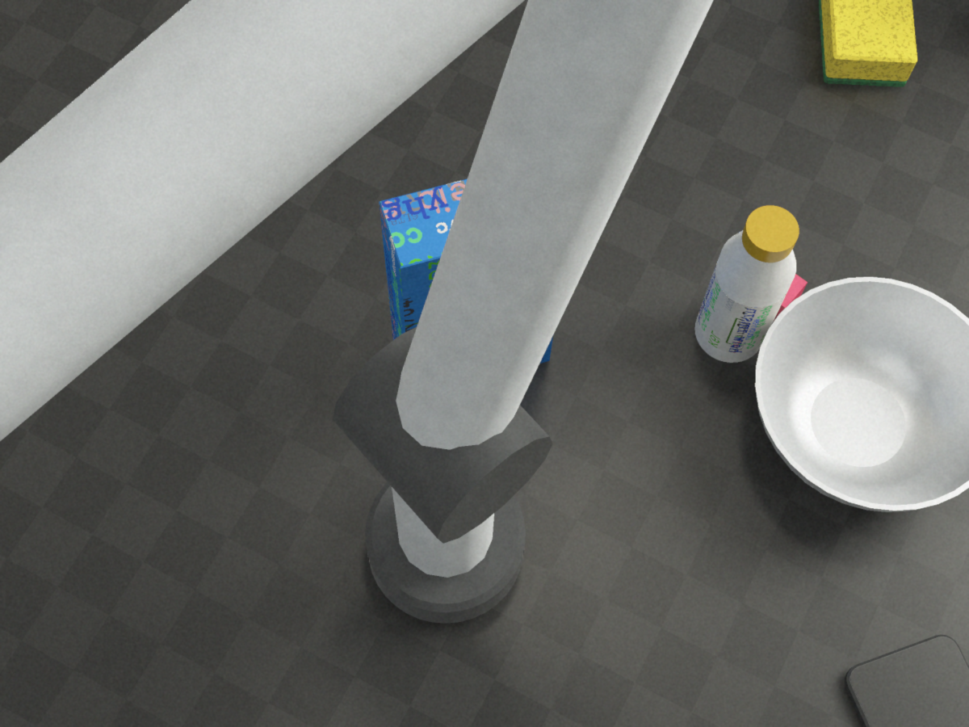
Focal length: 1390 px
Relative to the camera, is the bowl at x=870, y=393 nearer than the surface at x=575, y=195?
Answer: no
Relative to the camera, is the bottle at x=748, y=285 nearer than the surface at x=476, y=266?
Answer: no
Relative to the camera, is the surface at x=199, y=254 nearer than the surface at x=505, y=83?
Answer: yes
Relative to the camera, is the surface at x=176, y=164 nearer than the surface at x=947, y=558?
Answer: yes
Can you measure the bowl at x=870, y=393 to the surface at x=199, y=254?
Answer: Somewhere around 0.619 meters.
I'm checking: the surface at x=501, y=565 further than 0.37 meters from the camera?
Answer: yes
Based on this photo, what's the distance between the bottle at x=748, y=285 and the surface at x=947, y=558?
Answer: I get 0.213 meters.
